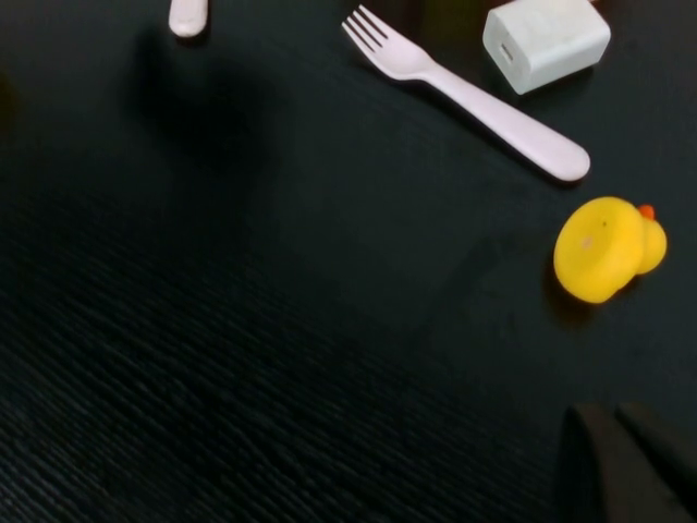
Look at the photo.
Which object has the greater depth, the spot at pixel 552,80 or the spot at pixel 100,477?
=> spot at pixel 552,80
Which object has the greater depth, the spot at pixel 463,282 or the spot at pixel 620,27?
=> spot at pixel 620,27
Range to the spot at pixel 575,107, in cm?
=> 36.8
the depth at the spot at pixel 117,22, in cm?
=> 39.8
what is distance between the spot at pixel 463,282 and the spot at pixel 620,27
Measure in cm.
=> 18.8
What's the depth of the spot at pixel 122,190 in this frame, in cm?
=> 35.5
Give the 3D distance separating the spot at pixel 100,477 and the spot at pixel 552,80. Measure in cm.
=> 30.7
